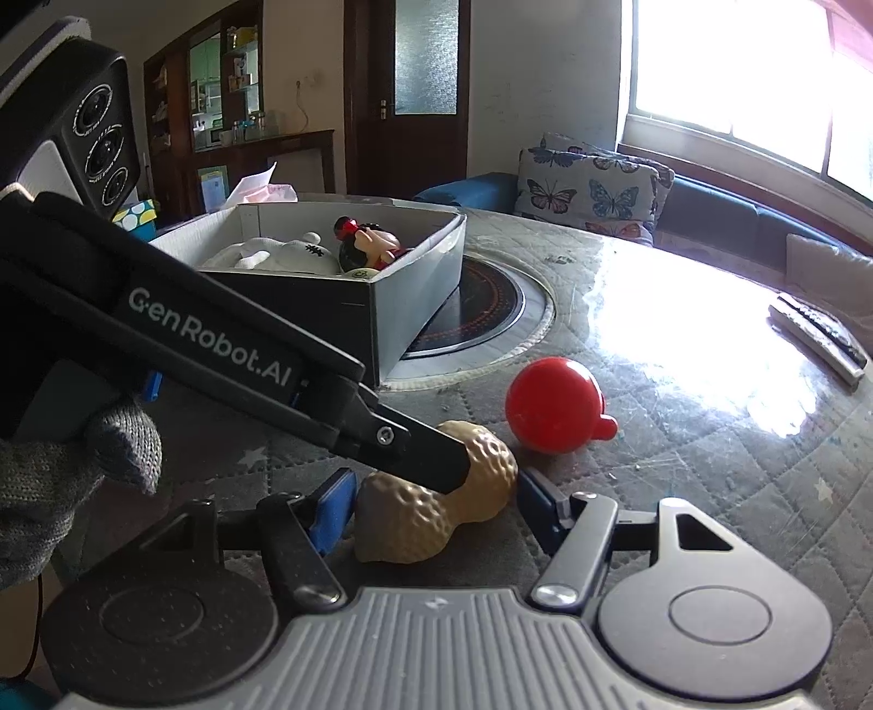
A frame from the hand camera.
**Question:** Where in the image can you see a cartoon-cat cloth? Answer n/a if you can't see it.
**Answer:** n/a

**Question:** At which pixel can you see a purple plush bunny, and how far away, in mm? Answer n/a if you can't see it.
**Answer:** n/a

**Question:** Give the pixel coordinates of a red round toy. Answer n/a if you can't see it.
**Answer:** (557, 404)

**Question:** Do you have the peanut toy in sight? Return a boolean.
**Answer:** True

